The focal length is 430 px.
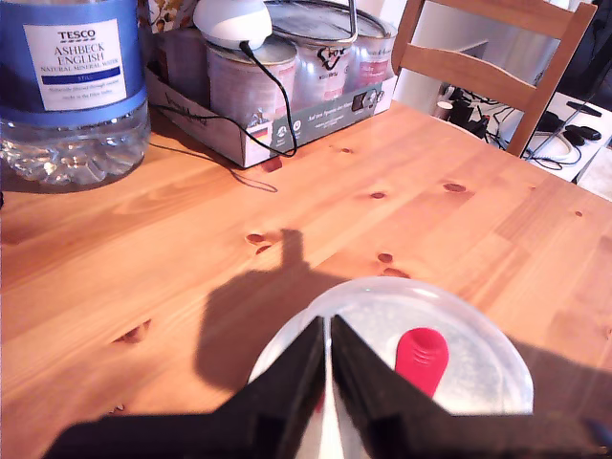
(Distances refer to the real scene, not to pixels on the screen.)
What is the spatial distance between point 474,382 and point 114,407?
0.245 meters

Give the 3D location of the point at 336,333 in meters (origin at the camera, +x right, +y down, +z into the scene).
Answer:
(0.005, 0.026, 0.118)

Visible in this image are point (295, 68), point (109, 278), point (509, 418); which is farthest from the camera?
point (295, 68)

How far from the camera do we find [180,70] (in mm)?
514

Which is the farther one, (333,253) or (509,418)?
(333,253)

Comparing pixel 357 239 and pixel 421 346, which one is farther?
pixel 357 239

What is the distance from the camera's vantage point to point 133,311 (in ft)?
1.123

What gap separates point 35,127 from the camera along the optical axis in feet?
1.261

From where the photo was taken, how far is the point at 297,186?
50.2 cm

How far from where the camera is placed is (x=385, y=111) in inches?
27.31

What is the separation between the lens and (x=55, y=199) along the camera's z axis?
42.5cm

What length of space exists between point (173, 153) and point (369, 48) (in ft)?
0.946

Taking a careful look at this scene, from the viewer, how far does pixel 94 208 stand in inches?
16.62

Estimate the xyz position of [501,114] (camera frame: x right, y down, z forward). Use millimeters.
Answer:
(649, -435, 1524)

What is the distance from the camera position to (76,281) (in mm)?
355

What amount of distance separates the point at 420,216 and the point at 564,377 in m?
0.214

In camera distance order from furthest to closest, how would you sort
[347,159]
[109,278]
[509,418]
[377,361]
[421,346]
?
[347,159] > [109,278] > [421,346] > [377,361] > [509,418]

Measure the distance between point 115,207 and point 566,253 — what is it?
0.479 meters

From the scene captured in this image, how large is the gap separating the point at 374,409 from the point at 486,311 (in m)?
0.352

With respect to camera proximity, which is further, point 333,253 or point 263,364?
point 333,253

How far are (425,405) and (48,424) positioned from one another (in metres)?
0.279

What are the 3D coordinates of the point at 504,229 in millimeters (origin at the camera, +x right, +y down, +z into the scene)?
(216, -10, 499)

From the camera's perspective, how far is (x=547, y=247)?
483 mm
